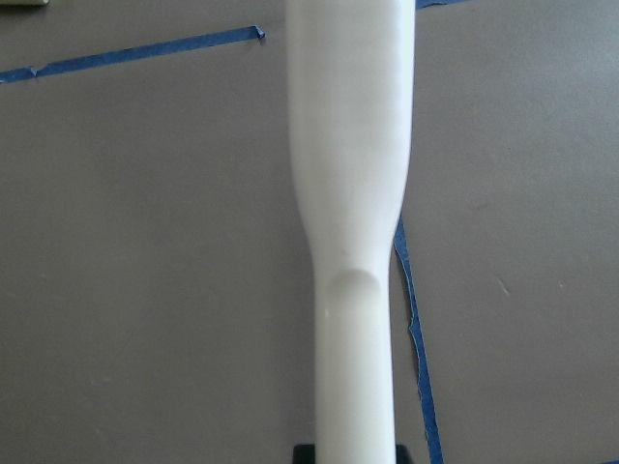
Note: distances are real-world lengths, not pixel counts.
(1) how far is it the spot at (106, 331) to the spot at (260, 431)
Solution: Straight line: 0.150 meters.
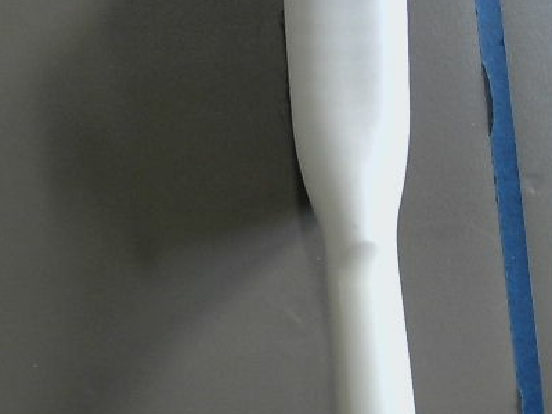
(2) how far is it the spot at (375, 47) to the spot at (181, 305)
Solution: Straight line: 0.134 meters.
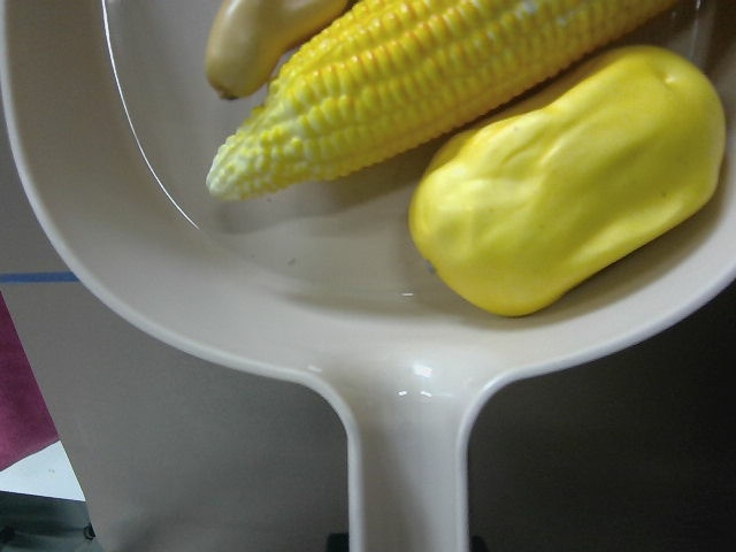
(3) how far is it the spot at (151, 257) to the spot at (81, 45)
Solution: Straight line: 0.075 meters.
